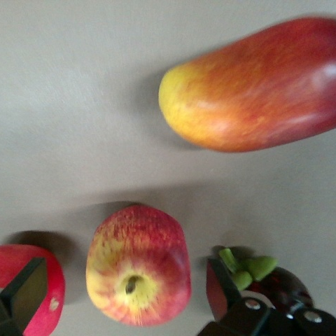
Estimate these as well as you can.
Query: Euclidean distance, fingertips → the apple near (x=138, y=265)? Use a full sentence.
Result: Distance from the claw tips to the apple near (x=138, y=265) is estimated at 1.2 centimeters.
